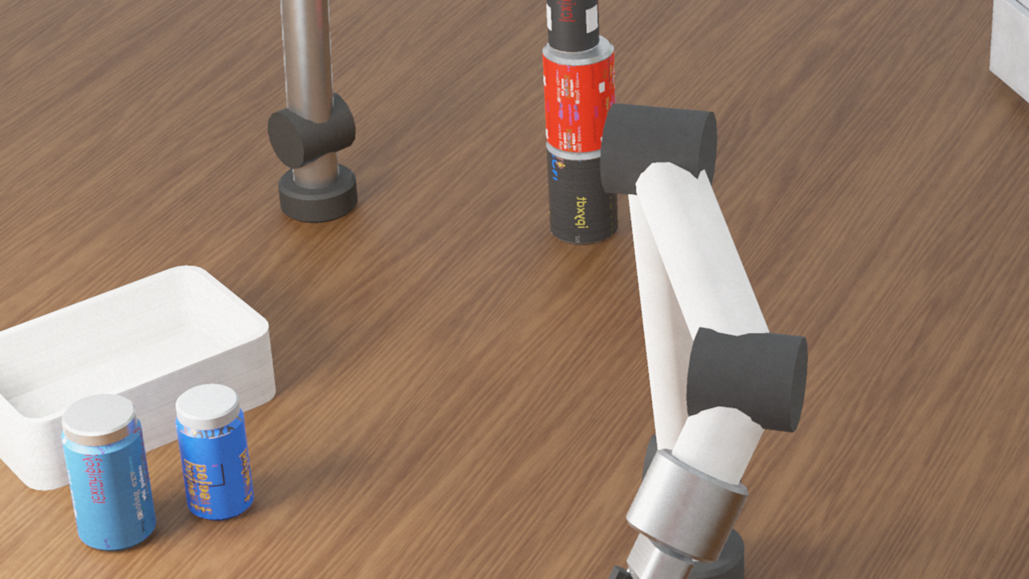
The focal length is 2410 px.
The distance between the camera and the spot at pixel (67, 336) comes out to 2.38 m.
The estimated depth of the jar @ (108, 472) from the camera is 2.11 m.
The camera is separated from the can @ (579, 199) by 2.55 m.
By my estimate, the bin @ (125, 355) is 2.43 m from the camera.
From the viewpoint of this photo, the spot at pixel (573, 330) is 2.44 m away.
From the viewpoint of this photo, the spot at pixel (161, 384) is 2.27 m away.
